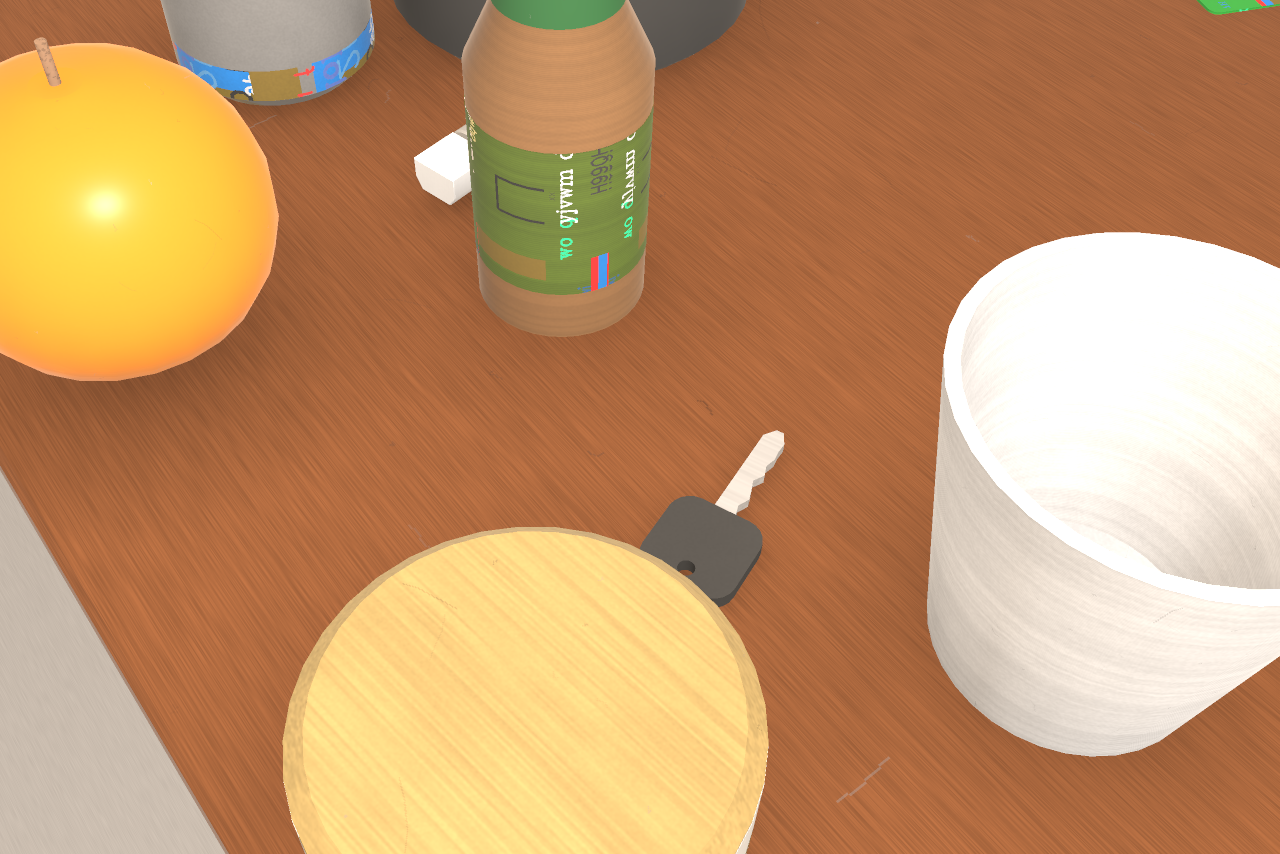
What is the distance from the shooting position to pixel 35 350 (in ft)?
0.929

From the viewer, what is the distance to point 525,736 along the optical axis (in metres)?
0.224

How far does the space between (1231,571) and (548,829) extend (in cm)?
15.2

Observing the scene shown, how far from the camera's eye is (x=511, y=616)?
0.239m

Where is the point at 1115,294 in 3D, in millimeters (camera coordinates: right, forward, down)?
(94, 257, -26)

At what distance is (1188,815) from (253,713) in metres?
0.187

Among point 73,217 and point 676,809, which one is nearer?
point 676,809

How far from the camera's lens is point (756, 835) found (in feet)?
0.820

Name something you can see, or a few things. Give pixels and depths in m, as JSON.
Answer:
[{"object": "key", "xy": [716, 529], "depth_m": 0.292}]

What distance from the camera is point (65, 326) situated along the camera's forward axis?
27.7 cm

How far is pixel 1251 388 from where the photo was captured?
0.843ft

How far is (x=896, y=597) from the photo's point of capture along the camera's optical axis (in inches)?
11.27

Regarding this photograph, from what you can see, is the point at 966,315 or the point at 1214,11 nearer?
the point at 966,315

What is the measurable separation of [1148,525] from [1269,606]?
3.61 inches

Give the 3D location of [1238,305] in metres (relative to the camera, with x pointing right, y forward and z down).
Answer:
(0.116, 0.251, -0.023)

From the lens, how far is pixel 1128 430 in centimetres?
27.7

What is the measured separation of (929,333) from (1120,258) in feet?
0.295

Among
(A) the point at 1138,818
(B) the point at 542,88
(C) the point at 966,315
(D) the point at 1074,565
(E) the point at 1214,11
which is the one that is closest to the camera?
(D) the point at 1074,565
